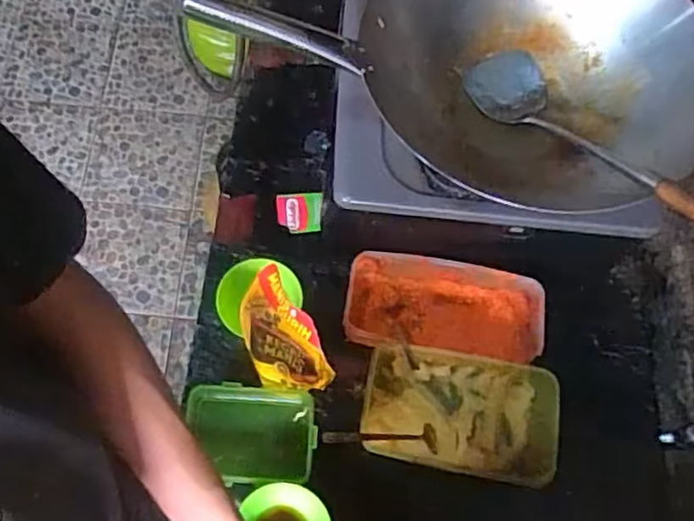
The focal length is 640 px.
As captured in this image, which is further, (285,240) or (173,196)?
(173,196)

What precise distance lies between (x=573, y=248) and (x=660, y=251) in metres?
0.161

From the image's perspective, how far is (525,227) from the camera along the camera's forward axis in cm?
80.8

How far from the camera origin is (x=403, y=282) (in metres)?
0.914

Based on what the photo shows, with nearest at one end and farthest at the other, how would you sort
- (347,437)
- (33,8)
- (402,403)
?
1. (347,437)
2. (402,403)
3. (33,8)

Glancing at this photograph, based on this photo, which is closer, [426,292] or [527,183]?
[527,183]

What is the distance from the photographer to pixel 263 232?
0.951 metres

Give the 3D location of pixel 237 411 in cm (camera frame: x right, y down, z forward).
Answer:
(-14.2, 19.6, 82.9)

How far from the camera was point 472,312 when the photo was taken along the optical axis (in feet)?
2.948

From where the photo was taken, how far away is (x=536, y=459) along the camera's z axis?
790 mm

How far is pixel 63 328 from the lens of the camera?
43.9 centimetres

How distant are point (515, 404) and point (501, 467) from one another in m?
0.090

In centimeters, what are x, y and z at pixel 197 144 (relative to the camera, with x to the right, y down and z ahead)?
(-40.5, -31.3, 171.8)

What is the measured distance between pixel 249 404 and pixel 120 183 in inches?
40.43

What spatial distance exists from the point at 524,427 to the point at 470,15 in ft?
1.773

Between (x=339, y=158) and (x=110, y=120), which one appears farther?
(x=110, y=120)

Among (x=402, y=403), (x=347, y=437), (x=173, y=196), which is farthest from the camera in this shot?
(x=173, y=196)

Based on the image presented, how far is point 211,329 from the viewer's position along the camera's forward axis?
2.857 ft

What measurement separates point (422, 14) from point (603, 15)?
0.225 metres

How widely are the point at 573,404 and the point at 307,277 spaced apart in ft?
1.362

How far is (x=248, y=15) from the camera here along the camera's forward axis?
2.080 ft

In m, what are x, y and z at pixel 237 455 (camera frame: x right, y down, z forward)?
(-0.140, 0.247, 0.808)

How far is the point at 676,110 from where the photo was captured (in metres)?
0.737
